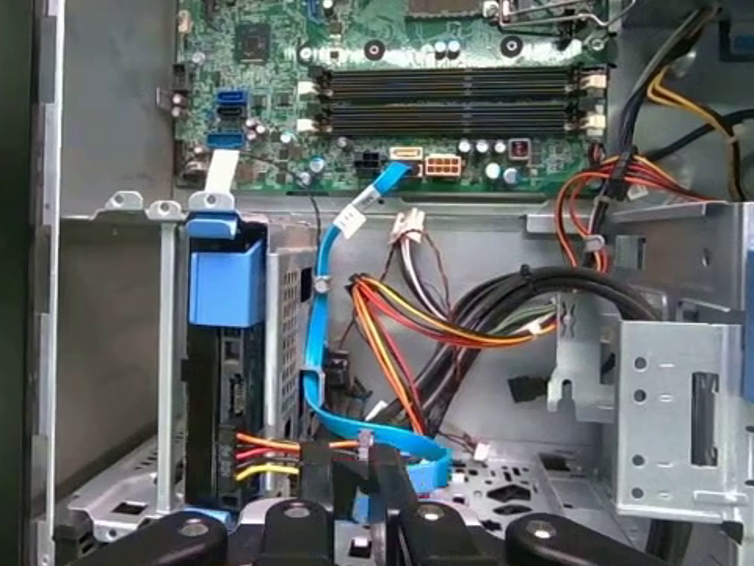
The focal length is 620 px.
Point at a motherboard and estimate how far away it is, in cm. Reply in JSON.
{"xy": [405, 3], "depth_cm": 34.7}
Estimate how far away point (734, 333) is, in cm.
18.4
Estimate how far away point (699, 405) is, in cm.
18.7
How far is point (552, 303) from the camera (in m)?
0.32
